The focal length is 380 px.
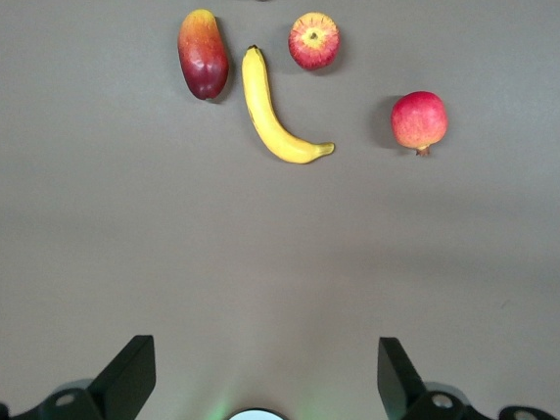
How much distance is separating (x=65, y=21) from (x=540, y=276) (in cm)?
84.7

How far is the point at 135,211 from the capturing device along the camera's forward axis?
2.118 feet

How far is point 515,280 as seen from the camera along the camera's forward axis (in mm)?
596

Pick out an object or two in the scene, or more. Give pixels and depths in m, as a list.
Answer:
- banana (265,117): 0.551 m
- apple (313,41): 0.499 m

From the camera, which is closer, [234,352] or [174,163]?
[174,163]

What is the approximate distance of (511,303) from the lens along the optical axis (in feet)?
1.982

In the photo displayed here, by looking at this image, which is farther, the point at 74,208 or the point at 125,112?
the point at 74,208

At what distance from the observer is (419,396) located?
10.9 centimetres

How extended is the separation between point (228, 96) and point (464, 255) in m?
0.449

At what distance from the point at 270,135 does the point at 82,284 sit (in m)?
0.438

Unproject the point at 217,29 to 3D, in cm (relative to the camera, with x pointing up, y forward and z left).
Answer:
(25.8, 54.6, 8.9)

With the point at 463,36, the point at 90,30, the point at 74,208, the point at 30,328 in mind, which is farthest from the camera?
the point at 30,328

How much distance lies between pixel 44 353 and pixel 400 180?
0.726m

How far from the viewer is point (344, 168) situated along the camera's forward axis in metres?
0.591

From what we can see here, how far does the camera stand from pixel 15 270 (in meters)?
0.694

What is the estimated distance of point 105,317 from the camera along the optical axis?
69.5 cm

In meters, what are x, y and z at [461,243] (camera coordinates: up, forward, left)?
(-0.053, 0.593, -0.289)

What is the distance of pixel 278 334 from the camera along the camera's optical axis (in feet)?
2.175
